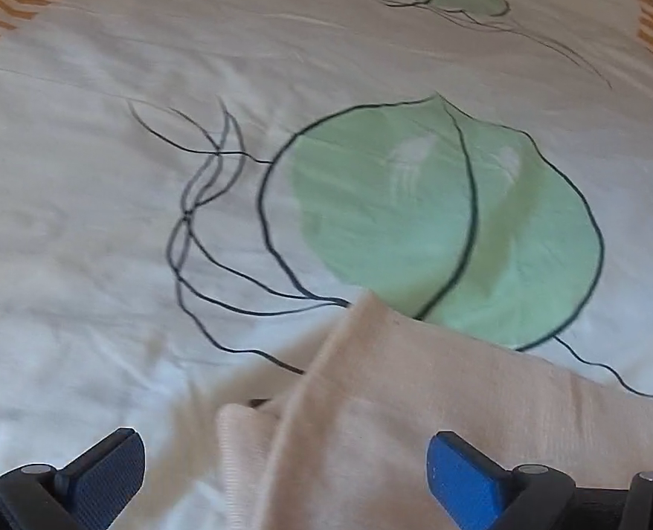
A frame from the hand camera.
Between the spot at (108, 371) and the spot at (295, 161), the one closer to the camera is the spot at (108, 371).
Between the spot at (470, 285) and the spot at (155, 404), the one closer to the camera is the spot at (155, 404).
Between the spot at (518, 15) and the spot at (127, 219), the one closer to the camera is the spot at (127, 219).
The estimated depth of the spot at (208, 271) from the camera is 28.5cm.
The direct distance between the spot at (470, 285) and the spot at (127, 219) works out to 19.8cm.
